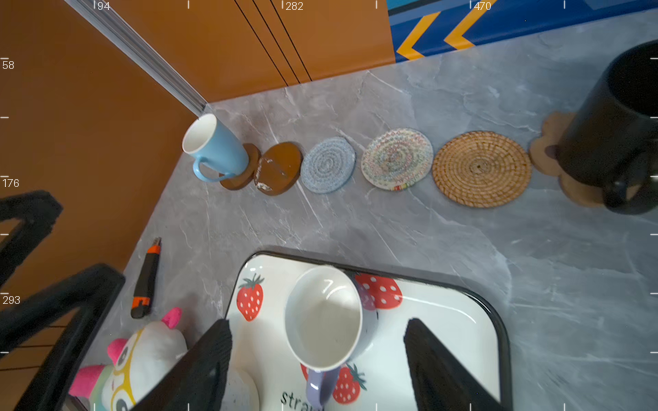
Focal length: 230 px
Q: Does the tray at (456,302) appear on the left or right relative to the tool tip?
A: right
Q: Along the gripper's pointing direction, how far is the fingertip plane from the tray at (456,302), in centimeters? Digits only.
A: 11.3
